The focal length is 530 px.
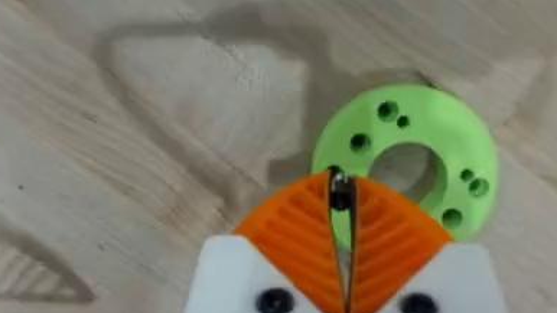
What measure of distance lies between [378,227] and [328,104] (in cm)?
9.8

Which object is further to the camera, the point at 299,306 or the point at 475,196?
the point at 475,196

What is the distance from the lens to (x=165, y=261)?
0.900ft

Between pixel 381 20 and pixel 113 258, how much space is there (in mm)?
177

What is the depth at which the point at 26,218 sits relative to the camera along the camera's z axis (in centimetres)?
27.1

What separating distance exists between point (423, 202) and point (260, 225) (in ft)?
0.376

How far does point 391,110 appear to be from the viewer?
0.240 metres

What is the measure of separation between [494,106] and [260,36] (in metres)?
0.119

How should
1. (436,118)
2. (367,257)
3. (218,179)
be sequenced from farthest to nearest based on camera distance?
(218,179) → (436,118) → (367,257)

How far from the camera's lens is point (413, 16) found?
0.243 metres

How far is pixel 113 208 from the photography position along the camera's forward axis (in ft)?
0.881

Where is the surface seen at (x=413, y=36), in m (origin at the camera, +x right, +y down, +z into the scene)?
(0.064, -0.057, 0.245)

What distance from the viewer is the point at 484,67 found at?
0.248 metres

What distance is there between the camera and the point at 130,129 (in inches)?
10.19

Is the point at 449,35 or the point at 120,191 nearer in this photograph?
the point at 449,35

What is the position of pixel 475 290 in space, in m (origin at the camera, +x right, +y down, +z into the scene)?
(0.054, 0.037, 0.141)

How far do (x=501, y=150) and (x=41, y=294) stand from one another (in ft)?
0.800

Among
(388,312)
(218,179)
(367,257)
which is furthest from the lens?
(218,179)

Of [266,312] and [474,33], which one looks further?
[474,33]

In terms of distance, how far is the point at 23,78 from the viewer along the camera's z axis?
25.5cm

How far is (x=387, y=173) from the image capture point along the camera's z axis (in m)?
0.259

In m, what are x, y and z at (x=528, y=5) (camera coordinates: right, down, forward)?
(0.119, -0.072, 0.241)

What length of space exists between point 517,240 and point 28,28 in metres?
0.259
